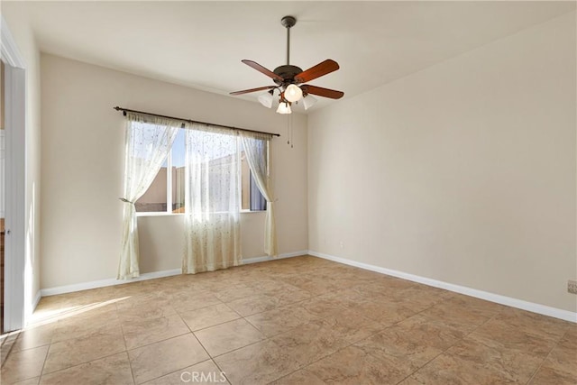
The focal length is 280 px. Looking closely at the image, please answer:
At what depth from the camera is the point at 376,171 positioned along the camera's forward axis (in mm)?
4570

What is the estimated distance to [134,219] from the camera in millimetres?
3904

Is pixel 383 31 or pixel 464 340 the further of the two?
pixel 383 31

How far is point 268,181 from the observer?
5.27m

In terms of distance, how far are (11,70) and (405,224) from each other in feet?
15.9

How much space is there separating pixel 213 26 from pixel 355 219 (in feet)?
11.8

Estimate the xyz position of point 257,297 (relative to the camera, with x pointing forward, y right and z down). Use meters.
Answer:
(3.37, -0.38, 1.28)

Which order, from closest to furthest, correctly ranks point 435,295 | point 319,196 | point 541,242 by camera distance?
point 541,242 < point 435,295 < point 319,196

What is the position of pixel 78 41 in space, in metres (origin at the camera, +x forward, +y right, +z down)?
(3.21, -2.43, -1.75)

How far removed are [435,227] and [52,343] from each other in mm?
4318

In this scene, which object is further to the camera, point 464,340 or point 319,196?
point 319,196

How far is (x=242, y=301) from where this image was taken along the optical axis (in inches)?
128

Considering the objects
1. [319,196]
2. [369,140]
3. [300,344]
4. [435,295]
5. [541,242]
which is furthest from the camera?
[319,196]

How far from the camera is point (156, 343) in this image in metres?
2.29

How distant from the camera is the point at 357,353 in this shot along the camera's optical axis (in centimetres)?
215

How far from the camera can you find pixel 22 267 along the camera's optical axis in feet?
8.33

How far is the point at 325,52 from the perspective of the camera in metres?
3.45

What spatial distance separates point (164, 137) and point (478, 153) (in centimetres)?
428

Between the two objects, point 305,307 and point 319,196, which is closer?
point 305,307

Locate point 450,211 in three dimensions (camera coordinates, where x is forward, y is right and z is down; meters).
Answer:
(3.64, 2.12, 0.25)

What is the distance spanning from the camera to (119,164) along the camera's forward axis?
390 centimetres

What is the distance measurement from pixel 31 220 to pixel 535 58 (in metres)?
5.56

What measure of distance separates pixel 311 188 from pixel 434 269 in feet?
9.14
